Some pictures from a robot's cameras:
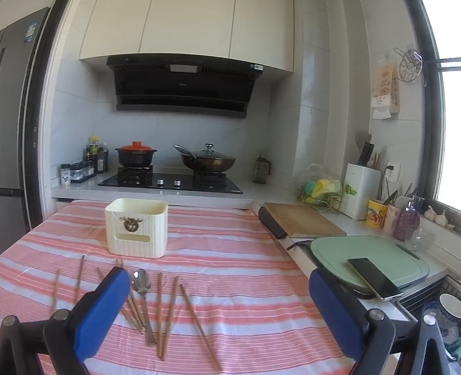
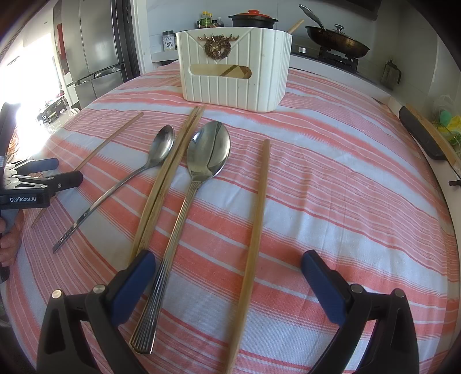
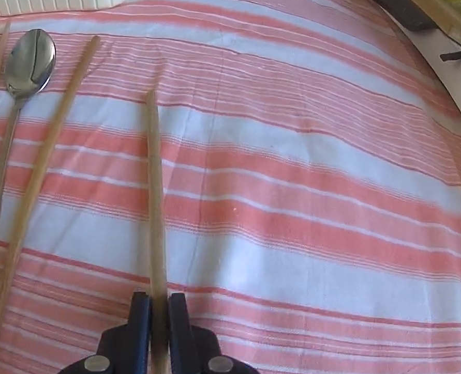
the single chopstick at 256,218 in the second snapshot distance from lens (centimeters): 12.7
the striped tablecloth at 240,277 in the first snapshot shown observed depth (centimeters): 49.3
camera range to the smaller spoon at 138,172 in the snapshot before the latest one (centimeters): 15.5
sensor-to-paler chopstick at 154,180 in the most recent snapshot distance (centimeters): 15.3
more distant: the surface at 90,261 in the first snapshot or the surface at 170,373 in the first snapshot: surface at 90,261 in the first snapshot
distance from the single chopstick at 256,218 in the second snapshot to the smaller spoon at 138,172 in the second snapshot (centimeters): 11.7
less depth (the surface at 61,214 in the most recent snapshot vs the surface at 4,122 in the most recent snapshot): surface at 61,214 in the most recent snapshot
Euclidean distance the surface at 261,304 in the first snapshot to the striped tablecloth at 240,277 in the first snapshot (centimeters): 10.6
